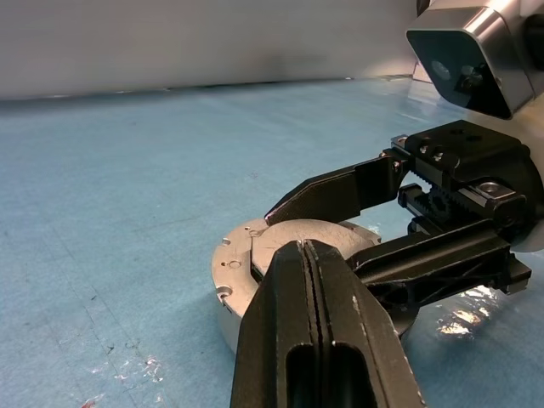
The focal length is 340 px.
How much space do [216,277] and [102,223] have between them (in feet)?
0.41

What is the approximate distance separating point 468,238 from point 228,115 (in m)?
0.39

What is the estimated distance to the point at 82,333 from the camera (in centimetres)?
14.7

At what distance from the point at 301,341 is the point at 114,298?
138mm

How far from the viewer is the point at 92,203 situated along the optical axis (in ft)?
0.78

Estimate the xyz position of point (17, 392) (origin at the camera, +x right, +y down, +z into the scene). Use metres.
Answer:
(-0.094, 0.068, 0.121)

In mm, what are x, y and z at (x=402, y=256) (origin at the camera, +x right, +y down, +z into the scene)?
(44, 17, 114)

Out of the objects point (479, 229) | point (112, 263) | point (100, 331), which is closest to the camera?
point (479, 229)

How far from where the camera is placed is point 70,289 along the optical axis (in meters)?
0.17

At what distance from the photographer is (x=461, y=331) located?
0.17 metres

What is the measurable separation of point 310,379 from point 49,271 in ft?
0.56

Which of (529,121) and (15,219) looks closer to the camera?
(529,121)

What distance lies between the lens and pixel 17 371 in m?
0.13

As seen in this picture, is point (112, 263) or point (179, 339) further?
point (112, 263)

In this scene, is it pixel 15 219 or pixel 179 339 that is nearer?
pixel 179 339

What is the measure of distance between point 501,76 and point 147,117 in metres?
0.40

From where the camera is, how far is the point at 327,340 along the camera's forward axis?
62 millimetres

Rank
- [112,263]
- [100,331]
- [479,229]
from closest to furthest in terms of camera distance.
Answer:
1. [479,229]
2. [100,331]
3. [112,263]

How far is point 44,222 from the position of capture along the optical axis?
212mm

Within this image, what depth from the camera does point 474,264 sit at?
0.366 feet

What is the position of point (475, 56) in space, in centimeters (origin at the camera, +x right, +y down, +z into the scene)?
(6.6, -4.9, 10.9)

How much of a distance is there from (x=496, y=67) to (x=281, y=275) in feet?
0.32

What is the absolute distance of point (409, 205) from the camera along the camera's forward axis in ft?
0.54
